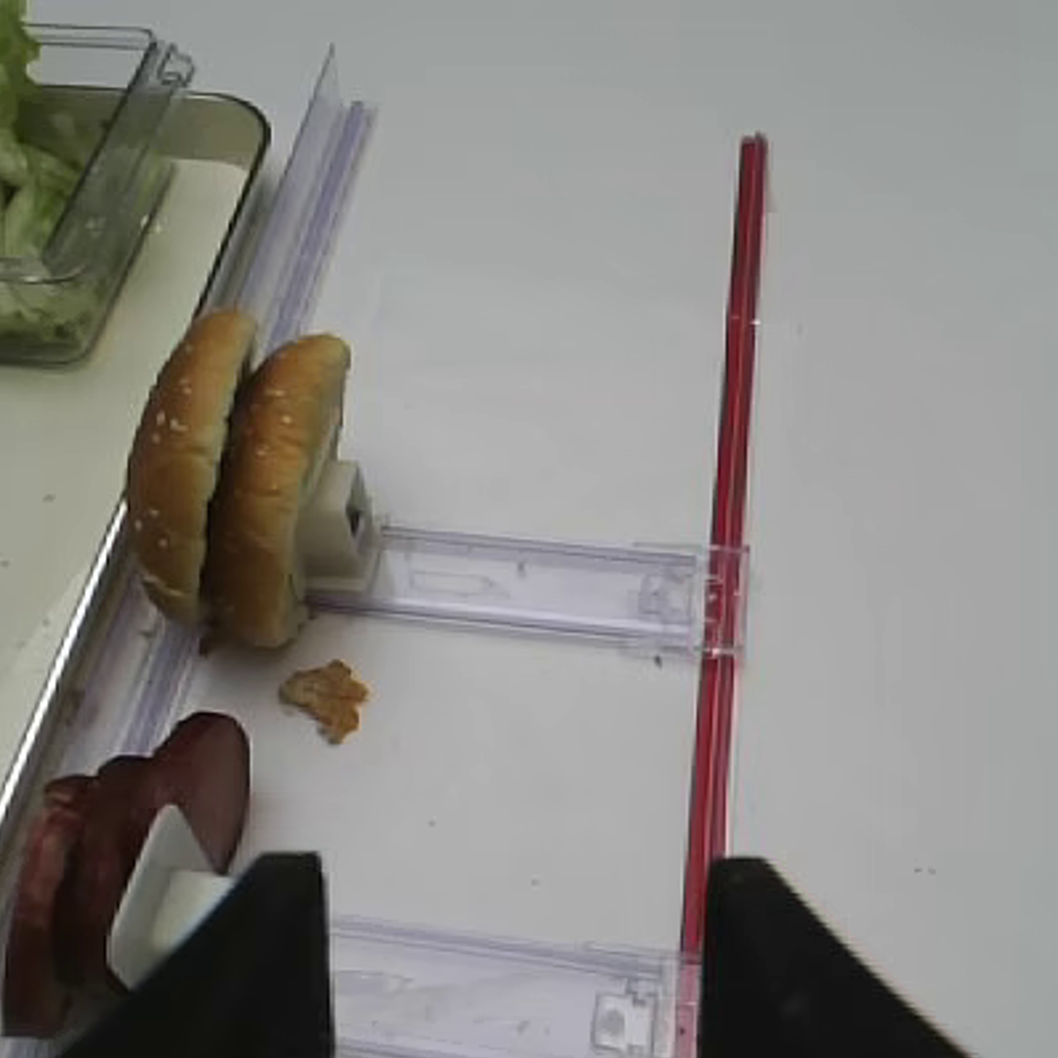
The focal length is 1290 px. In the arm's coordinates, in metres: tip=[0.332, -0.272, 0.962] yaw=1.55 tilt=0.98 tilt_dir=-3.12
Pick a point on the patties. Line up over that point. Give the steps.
Patties: at (115, 862)
Spot straight below the gripper: below the image
Offset right in the image ≈ -0.100 m
Offset up in the image ≈ 0.079 m
Image right, in the arm's axes = (cos(yaw), sin(yaw)) = (cos(1.55), sin(1.55)) = (0.021, 1.000)
Image up, in the arm's axes = (-sin(yaw), cos(yaw)) = (-1.000, 0.021)
Move = offset right × image right + offset up × image up = -0.100 × (0.021, 1.000) + 0.079 × (-1.000, 0.021) = (-0.081, -0.098) m
Target = tip + move = (0.332, -0.272) + (-0.081, -0.098) = (0.251, -0.370) m
Length of the move = √((-0.081)² + (-0.098)²) = 0.127 m
Already lined up (within 0.02 m)? 0.127 ≥ 0.02, so no
